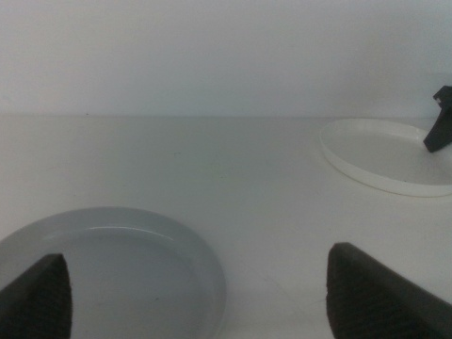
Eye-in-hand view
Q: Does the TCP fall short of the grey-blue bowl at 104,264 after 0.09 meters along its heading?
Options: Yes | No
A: Yes
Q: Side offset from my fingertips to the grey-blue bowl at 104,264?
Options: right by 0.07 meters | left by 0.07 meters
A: left by 0.07 meters
